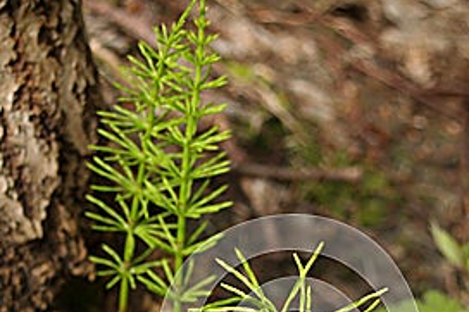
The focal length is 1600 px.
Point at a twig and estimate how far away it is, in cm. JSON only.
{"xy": [299, 173], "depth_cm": 121.6}
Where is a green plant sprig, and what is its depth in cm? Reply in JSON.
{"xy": [157, 171], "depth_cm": 86.5}
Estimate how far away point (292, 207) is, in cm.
120.2
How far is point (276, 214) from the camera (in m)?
1.189
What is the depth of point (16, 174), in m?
0.881
